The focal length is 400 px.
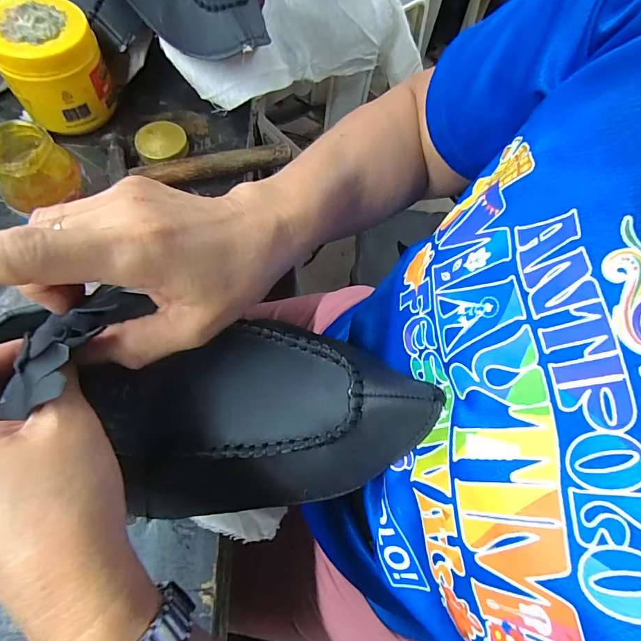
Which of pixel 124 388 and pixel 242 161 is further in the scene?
pixel 242 161

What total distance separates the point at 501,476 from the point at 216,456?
137 mm

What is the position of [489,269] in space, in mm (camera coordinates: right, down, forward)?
(80, -24, 198)

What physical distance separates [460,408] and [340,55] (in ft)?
3.063

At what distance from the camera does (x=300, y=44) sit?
0.898 m

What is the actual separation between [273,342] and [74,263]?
0.115 meters

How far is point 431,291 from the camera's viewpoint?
22.7 centimetres

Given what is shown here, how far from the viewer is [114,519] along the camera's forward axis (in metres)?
0.147

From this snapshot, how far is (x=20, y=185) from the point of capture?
32.2 cm

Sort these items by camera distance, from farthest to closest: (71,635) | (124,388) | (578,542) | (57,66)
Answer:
(57,66), (124,388), (578,542), (71,635)

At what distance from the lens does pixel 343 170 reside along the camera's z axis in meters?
0.269

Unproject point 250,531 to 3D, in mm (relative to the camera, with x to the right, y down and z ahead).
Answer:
(-49, 145, 267)

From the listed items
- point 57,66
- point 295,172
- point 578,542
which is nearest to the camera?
point 578,542

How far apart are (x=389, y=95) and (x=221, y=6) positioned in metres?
0.207

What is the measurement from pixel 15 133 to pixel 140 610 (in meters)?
0.373

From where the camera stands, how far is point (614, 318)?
0.522 ft

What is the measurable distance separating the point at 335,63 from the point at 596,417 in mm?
970

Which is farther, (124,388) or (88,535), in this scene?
(124,388)

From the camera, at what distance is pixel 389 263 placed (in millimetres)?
609

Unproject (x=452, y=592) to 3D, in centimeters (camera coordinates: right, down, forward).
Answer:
(6.2, 13.0, 19.0)

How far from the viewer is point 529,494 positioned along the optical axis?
0.164 meters

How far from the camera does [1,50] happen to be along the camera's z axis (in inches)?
13.80

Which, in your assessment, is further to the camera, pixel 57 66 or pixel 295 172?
pixel 57 66
